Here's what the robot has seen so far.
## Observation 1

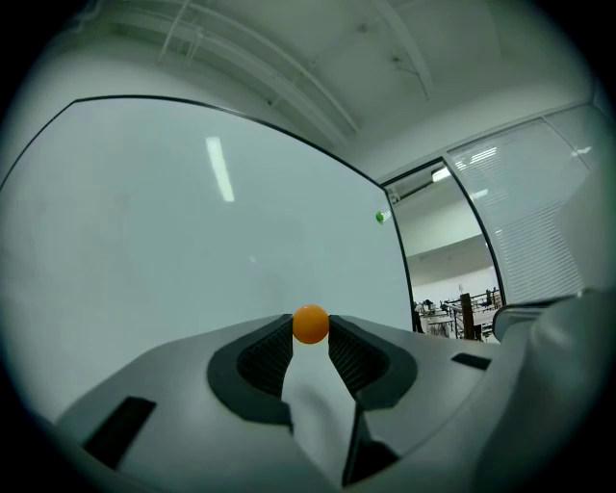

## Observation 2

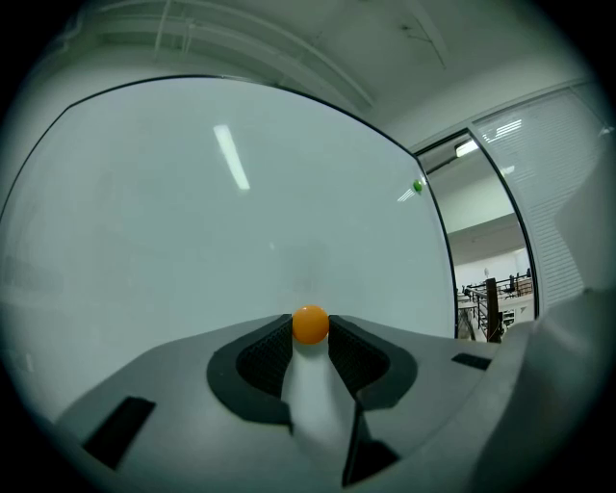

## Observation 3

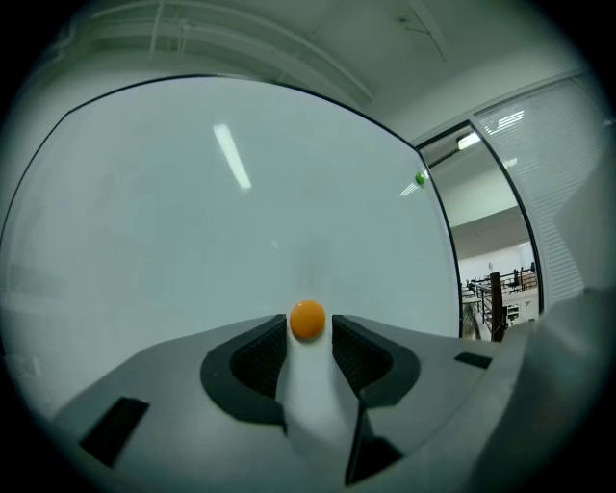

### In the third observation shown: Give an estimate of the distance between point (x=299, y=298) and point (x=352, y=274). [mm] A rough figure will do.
58 mm.

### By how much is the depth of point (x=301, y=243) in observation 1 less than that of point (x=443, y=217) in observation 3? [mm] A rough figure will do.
57 mm.

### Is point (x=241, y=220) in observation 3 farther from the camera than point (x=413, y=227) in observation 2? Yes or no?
No.

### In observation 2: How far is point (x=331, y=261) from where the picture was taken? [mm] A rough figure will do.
141 mm.

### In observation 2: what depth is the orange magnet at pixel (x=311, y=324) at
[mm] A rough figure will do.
100 mm.

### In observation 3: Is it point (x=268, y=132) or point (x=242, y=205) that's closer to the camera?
Point (x=242, y=205).

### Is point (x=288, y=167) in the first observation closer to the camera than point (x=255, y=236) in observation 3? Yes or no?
No.

